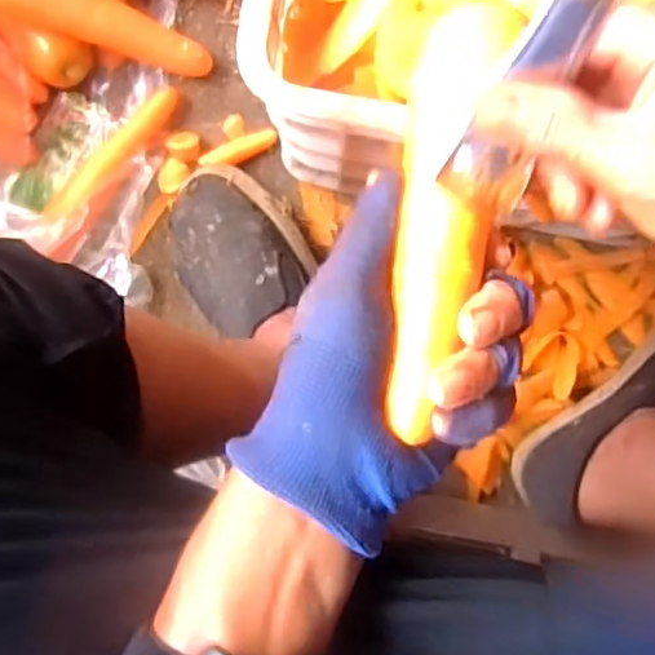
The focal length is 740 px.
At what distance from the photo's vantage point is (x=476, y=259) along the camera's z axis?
322mm

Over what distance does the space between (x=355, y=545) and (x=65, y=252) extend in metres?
0.388

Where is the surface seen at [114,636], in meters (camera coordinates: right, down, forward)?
(-0.093, 0.131, 0.338)

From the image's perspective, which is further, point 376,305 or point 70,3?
point 70,3

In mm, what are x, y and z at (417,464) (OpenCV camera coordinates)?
(37, 55, 318)

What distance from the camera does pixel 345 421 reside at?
30.7 cm

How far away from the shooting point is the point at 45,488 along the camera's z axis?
329 mm

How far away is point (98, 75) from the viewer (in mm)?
639

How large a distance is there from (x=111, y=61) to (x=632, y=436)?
20.85 inches

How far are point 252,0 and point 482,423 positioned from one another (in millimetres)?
241

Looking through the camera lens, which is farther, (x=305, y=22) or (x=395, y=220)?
(x=305, y=22)

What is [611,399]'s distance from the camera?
0.622 m

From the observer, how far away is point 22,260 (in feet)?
1.143

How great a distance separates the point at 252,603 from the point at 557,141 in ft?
0.697

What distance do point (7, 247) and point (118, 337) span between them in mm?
69

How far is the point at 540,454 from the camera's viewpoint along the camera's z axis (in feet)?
2.086

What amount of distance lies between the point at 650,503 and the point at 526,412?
0.144 meters

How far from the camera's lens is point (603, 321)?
2.165ft

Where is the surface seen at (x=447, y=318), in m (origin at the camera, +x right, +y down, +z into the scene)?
(0.049, -0.005, 0.311)

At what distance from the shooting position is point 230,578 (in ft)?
1.015

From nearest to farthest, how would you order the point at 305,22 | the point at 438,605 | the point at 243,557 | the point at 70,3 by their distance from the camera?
the point at 243,557
the point at 438,605
the point at 305,22
the point at 70,3

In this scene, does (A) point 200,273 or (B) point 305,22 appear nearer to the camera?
(B) point 305,22

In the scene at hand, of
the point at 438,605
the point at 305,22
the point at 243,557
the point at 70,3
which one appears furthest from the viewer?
the point at 70,3
